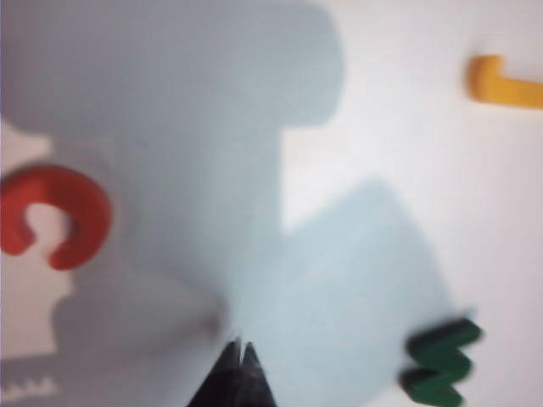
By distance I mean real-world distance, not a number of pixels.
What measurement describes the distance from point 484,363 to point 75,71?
157mm

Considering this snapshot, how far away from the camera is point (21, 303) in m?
0.094

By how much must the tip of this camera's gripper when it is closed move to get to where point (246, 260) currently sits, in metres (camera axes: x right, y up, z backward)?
(0.001, 0.021, -0.010)

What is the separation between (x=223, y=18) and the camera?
0.292 ft

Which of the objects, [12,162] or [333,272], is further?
[333,272]

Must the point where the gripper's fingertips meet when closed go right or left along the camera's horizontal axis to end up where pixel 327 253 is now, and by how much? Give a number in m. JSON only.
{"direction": "right", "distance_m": 0.024}

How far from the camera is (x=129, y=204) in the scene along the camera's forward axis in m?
0.094

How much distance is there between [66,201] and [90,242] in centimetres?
1.1

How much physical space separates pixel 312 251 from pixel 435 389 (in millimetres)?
67

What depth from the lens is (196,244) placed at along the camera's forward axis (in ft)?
0.332

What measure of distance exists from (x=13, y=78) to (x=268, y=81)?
5.6 centimetres

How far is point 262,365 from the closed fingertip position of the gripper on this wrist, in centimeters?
2.4

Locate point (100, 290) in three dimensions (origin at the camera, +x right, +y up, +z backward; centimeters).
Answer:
(-4.4, -2.2, -9.8)

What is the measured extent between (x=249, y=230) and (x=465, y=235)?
0.070m

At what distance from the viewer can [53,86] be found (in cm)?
8.4

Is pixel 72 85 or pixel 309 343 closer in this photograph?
pixel 72 85

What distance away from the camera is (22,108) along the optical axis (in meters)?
0.084

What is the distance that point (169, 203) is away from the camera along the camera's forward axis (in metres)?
0.097

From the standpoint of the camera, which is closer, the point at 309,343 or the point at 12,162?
the point at 12,162

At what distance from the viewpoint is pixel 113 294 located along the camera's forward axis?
0.325 ft

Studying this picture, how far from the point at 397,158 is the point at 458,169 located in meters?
0.021

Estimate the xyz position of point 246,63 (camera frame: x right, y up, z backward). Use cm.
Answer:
(-0.7, 3.3, -9.3)

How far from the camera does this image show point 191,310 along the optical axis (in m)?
0.105

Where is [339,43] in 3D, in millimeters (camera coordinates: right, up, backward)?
(16, 40, -97)

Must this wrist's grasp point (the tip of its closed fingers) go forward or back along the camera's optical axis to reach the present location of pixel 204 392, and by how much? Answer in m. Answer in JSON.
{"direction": "back", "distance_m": 0.017}
